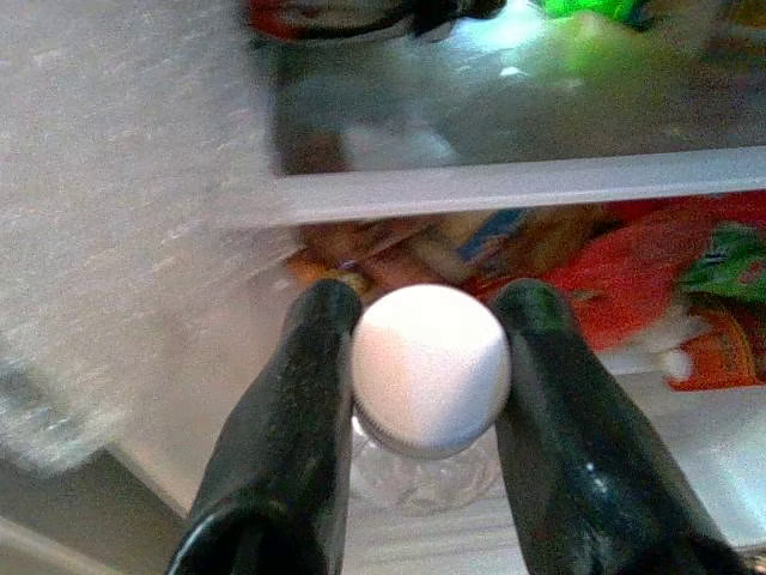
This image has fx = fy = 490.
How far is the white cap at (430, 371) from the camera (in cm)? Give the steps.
Real size ≈ 2.9 cm
Edges: (430, 284), (430, 457)
Apparent size = 457 - 284 = 173 px
Depth = focal length * real size / apparent size = 490 * 2.9 / 173 = 8.2 cm
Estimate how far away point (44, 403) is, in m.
0.138
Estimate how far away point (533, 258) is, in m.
0.441
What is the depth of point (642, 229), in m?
0.403
